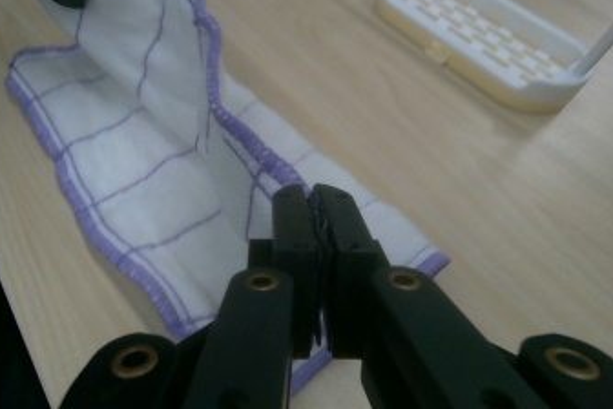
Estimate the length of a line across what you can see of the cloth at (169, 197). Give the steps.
Real size: about 12.8 cm
Opposite edges: (106, 254), (268, 109)
Size in pixels = sqrt((268 - 106)^2 + (254 - 109)^2) = 217 px
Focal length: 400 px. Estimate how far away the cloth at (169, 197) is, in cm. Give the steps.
Distance from the camera = focal length * real size / size in pixels = 400 * 12.8 / 217 = 23.6 cm
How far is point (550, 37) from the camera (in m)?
0.28
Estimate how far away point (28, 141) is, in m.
0.23
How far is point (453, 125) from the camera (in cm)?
25.3
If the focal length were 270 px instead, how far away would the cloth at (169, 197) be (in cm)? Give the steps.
Distance from the camera = focal length * real size / size in pixels = 270 * 12.8 / 217 = 15.9 cm
